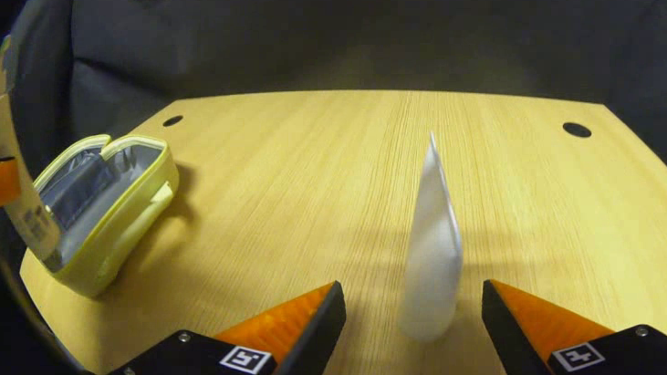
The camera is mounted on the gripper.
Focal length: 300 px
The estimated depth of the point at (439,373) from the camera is 16.4 cm.
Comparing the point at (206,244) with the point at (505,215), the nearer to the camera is the point at (505,215).
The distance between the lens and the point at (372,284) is 24.1 cm.
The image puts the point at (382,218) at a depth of 29.8 cm.
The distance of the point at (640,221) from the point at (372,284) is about 31.2 cm.
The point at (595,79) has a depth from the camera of 35.0 cm.
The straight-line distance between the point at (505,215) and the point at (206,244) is 32.7 cm.
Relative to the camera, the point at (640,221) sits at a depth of 19.2 cm.
